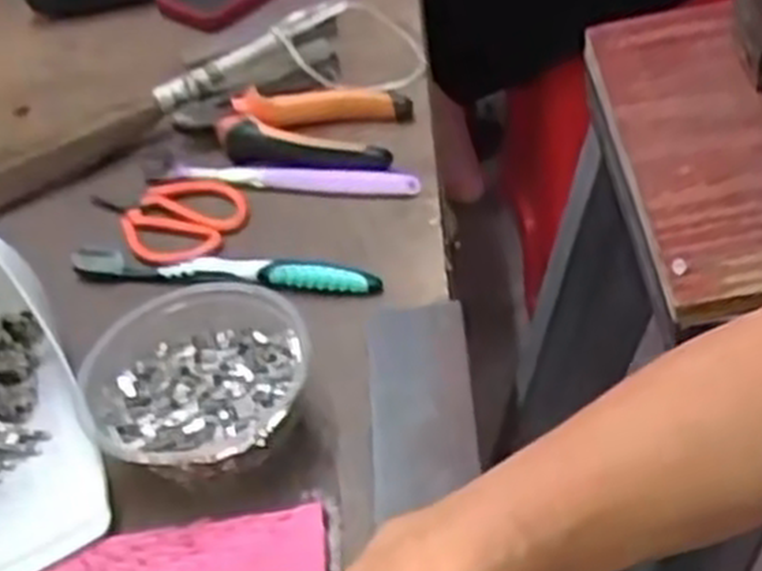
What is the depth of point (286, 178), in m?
0.616
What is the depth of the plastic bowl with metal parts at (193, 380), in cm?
48.1
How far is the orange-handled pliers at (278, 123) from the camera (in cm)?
65.4
